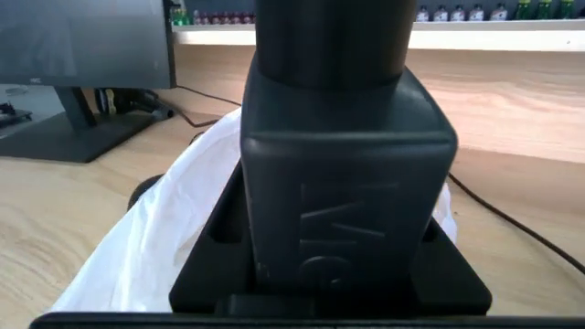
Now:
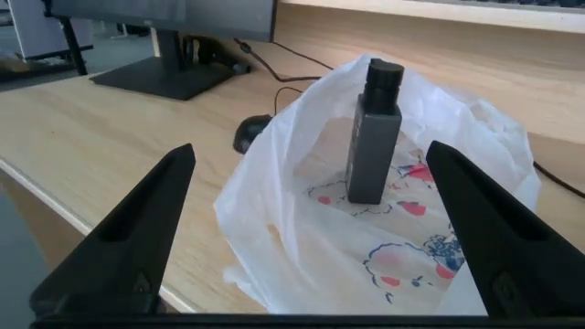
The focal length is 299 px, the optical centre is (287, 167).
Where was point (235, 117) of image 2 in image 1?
[140, 177]
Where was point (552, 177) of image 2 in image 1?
[481, 201]
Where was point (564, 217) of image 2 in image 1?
[494, 253]
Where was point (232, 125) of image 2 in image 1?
[135, 188]
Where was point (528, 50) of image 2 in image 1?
[440, 66]
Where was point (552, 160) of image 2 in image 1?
[481, 178]
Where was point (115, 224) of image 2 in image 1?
on the gripper
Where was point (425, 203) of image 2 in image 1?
hidden
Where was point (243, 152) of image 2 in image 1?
hidden
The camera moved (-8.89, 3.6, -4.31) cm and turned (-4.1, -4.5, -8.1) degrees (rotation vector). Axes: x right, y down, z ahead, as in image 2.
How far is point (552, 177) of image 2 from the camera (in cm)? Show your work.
In image 1: (481, 201)
Lens distortion: too large to triangulate
Depth by eye ≈ 36.4 cm
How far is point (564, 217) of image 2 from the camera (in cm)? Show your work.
In image 1: (494, 253)
Lens distortion: too large to triangulate
Depth by eye ≈ 30.8 cm
